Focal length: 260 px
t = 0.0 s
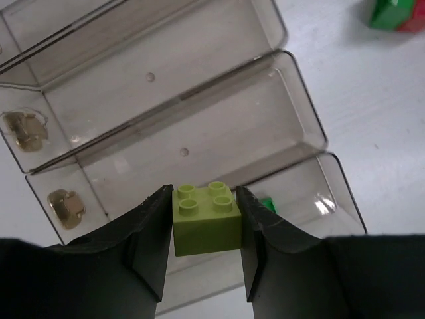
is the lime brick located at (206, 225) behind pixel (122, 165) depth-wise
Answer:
No
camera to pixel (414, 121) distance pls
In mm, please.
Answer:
Measured from the camera, pixel (414, 121) is 232 mm away.
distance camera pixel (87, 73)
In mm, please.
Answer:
Pixel (87, 73) appears at a camera distance of 252 mm.
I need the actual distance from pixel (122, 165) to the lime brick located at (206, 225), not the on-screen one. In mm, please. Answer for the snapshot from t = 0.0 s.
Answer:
A straight line from pixel (122, 165) to the lime brick located at (206, 225) would be 180 mm long.
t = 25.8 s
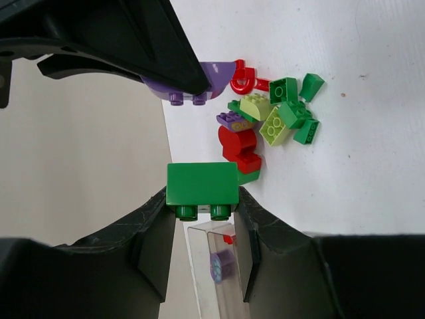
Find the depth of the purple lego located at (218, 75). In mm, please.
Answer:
The distance from the camera to the purple lego located at (218, 75) comes out to 170 mm.
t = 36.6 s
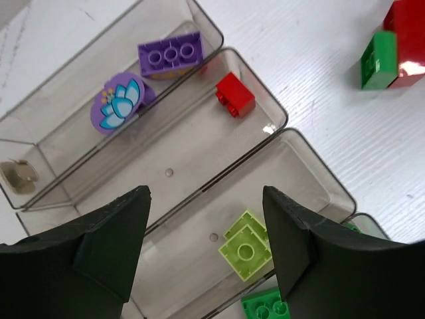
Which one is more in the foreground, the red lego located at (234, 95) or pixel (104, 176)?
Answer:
Of the red lego located at (234, 95) and pixel (104, 176), the lower depth value goes to the red lego located at (234, 95).
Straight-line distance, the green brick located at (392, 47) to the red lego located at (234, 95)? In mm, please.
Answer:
The distance separating the green brick located at (392, 47) and the red lego located at (234, 95) is roughly 127 mm.
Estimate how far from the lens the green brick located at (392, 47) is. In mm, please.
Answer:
From the viewpoint of this photo, the green brick located at (392, 47) is 199 mm away.
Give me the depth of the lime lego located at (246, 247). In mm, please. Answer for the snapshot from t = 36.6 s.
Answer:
The lime lego located at (246, 247) sits 204 mm from the camera.
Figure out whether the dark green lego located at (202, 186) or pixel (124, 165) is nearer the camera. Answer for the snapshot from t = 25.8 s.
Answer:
For pixel (124, 165) versus the dark green lego located at (202, 186), closer to the camera is the dark green lego located at (202, 186).
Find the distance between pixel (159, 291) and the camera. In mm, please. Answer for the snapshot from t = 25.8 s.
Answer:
The distance between the lens and pixel (159, 291) is 103 mm.
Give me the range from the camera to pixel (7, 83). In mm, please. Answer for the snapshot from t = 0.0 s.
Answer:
The depth of pixel (7, 83) is 224 mm.
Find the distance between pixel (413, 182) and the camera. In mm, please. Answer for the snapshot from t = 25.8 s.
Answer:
The depth of pixel (413, 182) is 248 mm.
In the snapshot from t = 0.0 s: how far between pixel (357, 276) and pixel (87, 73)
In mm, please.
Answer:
Pixel (87, 73) lies at a distance from pixel (357, 276) of about 282 mm.
